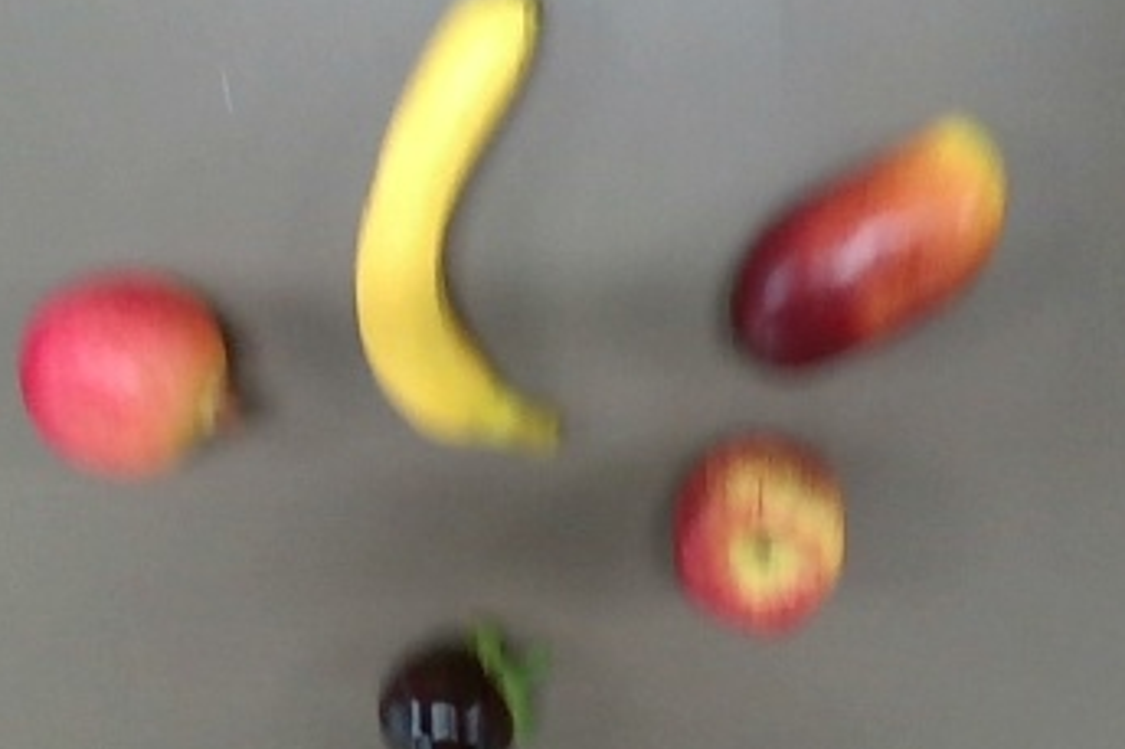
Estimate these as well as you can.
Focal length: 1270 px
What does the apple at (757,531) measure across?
7 cm
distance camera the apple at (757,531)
50 cm
